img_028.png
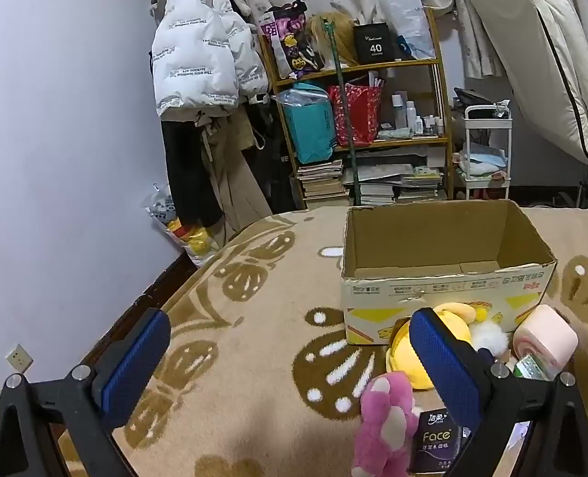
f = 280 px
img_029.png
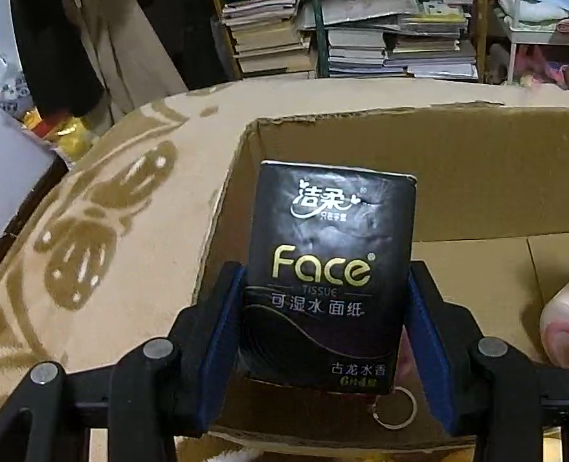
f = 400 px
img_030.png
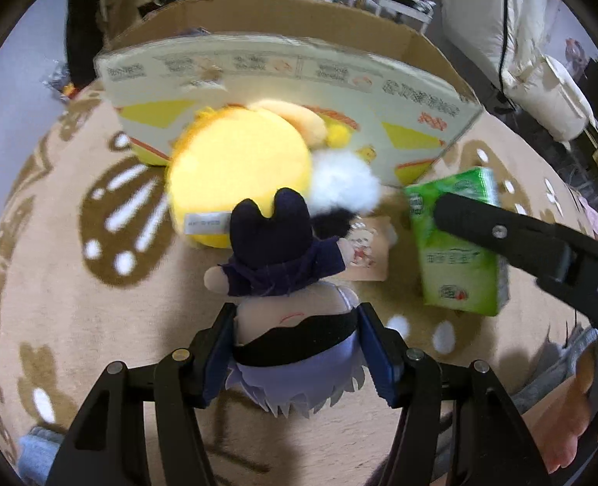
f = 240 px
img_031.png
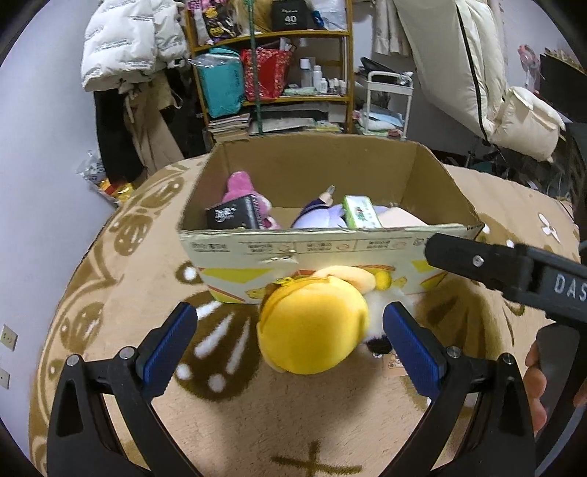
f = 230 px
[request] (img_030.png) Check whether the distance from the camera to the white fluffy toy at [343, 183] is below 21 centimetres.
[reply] Yes
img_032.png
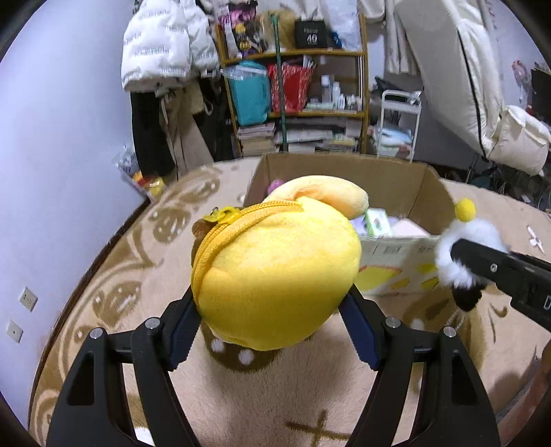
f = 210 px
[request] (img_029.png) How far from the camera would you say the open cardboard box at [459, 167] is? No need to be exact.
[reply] 20 centimetres
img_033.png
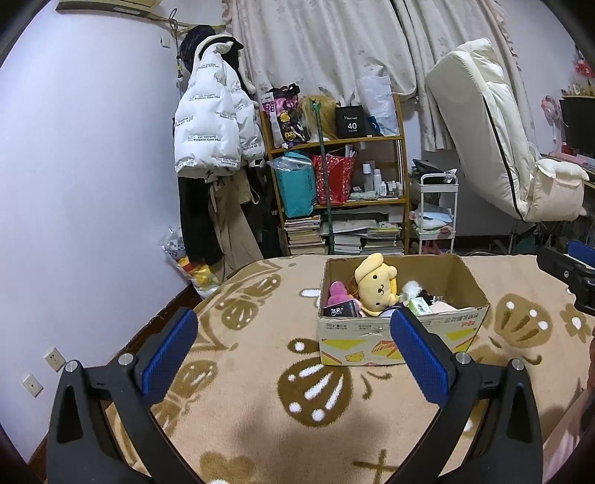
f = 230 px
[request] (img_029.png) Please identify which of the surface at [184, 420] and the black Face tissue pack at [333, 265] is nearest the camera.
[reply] The surface at [184, 420]
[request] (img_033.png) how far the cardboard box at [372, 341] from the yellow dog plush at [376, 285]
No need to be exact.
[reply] 10 centimetres
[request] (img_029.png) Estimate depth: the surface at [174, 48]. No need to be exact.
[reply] 98 centimetres
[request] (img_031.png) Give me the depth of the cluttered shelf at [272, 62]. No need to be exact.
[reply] 73 centimetres
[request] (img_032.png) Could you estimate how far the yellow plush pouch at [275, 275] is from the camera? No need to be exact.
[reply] 8 centimetres
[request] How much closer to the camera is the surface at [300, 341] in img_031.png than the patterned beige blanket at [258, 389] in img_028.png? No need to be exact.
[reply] 15 centimetres
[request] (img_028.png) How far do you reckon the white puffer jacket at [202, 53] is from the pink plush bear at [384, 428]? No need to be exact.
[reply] 100 centimetres
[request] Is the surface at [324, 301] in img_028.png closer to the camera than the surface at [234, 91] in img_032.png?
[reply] Yes
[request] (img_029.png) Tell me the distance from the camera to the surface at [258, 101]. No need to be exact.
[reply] 43 centimetres
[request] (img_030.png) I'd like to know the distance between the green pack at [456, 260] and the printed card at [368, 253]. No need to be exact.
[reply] 8 centimetres
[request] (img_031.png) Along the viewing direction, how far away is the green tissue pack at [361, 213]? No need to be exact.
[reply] 19 centimetres
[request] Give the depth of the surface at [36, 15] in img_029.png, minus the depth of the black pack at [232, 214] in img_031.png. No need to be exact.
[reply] 52 centimetres
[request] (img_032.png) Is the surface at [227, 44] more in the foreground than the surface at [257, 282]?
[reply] No
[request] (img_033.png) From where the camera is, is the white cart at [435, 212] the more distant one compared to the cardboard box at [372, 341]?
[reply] Yes
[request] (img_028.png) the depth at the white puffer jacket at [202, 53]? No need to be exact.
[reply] 74 centimetres
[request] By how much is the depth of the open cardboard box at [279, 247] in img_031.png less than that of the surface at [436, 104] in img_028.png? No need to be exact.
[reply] 92 centimetres
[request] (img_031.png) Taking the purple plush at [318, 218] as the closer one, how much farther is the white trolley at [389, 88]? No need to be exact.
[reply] 48 centimetres
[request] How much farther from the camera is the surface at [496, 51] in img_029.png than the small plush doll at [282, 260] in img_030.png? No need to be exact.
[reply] 76 centimetres
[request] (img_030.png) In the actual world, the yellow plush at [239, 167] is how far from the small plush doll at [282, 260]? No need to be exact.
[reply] 5 centimetres
